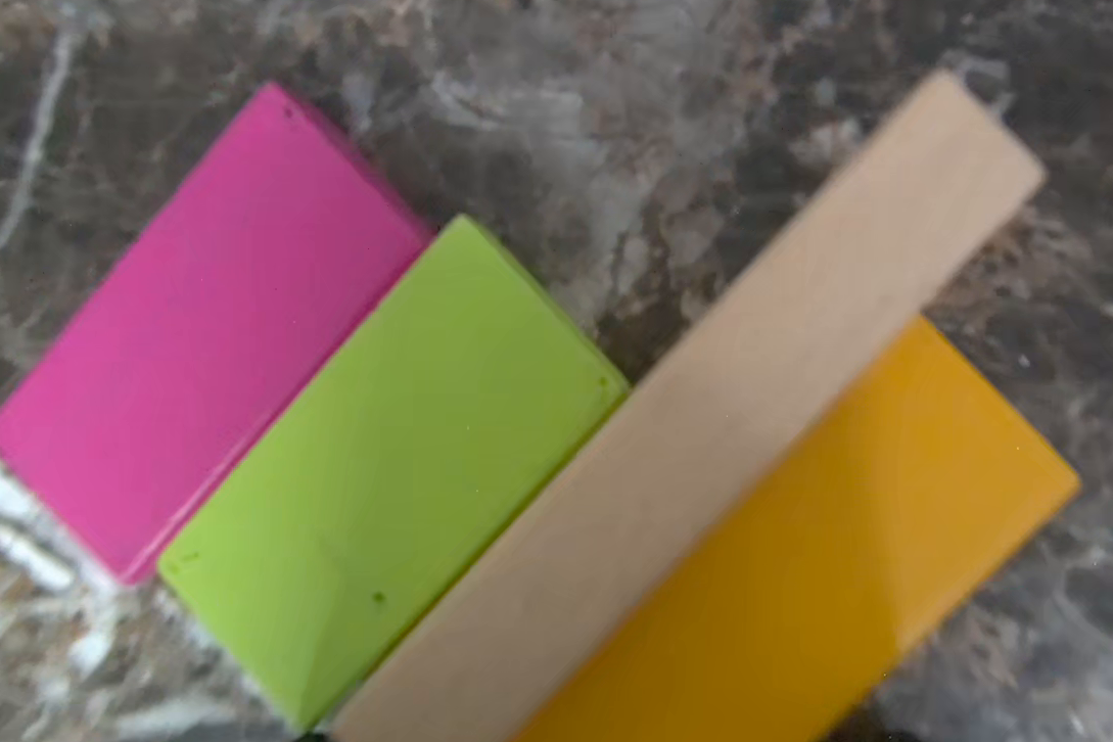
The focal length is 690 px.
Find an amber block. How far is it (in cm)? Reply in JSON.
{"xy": [776, 590], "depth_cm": 8.4}
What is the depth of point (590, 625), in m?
0.08
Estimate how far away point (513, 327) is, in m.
0.09
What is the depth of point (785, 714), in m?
0.09
